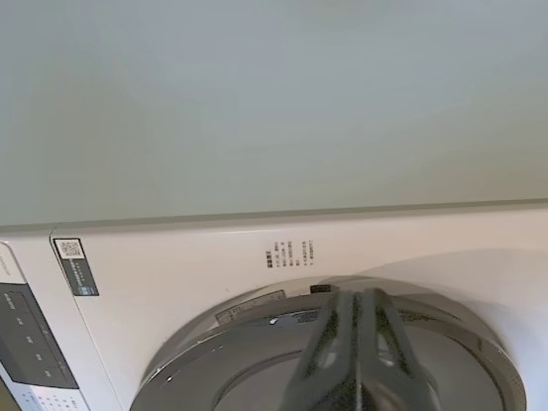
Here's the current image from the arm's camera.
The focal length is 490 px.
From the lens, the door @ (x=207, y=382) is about 0.520 m away.
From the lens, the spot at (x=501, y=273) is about 0.467 m away.
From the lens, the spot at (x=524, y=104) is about 0.382 m away.
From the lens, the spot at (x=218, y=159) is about 0.417 m away.
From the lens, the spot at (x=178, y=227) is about 0.449 m away.
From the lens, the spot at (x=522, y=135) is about 0.395 m away.
